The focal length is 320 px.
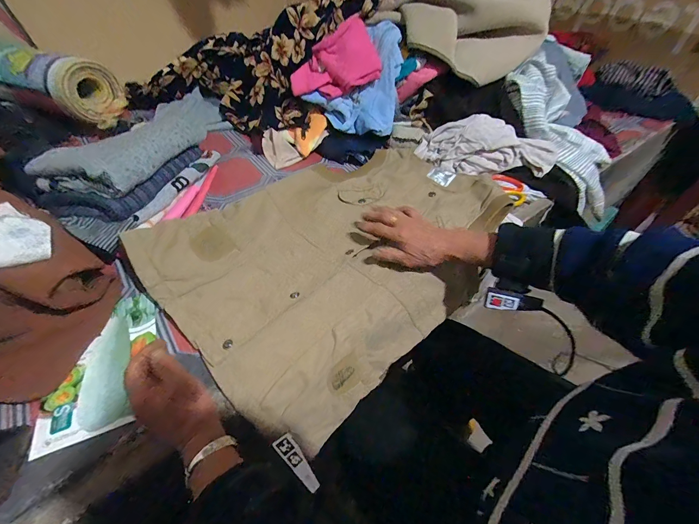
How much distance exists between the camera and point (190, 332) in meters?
0.44

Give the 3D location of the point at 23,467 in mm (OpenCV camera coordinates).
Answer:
(-346, 219, 335)

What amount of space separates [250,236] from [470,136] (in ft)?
1.69

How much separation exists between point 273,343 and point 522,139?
68.8cm

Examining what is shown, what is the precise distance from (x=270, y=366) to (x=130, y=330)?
0.721 ft

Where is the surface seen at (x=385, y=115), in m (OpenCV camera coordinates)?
(0.089, -0.362, 0.779)

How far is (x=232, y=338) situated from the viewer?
0.44 meters

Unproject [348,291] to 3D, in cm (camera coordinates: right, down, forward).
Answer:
(-0.1, 4.5, 49.0)

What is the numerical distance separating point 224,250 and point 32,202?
0.34 metres

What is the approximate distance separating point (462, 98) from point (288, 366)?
0.76 m

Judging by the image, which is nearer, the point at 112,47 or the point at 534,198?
the point at 534,198

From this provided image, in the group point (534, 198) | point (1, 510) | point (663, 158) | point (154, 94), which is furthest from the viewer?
point (663, 158)

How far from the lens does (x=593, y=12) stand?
114.8 centimetres

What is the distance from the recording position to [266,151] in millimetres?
801

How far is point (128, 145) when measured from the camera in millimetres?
571

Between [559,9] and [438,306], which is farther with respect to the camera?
[559,9]

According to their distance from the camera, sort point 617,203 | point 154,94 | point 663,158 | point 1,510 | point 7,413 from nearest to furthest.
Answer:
point 1,510 → point 7,413 → point 154,94 → point 663,158 → point 617,203

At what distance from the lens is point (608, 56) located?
1.05 meters

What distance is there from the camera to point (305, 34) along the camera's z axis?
79.1 centimetres

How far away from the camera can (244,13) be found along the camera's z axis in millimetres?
1421

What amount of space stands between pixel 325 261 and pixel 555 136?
2.050ft

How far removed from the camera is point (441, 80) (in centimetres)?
76.7
